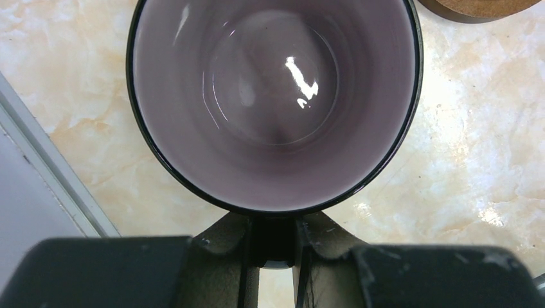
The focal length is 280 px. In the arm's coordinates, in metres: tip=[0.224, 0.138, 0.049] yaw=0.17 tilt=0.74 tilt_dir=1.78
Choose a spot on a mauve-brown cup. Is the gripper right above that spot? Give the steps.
Mauve-brown cup: pixel (275, 83)
Spot straight below the gripper: (277, 190)
Error right in the image: about -0.001 m
Error up in the image: about 0.057 m
Image right, in the arm's axes = (cos(yaw), sin(yaw)) = (cos(0.17), sin(0.17)) = (0.986, 0.169)
Image up, in the arm's axes = (-sin(yaw), cos(yaw)) = (-0.169, 0.986)
Move = error right * image right + error up * image up = -0.001 * (0.986, 0.169) + 0.057 * (-0.169, 0.986) = (-0.011, 0.056) m
Target = tip + move = (0.224, 0.138) + (-0.011, 0.056) = (0.213, 0.194) m
Distance to move = sqrt((-0.011)^2 + 0.056^2) = 0.057 m
Lined up (within 0.02 m)? 0.057 >= 0.02, so no
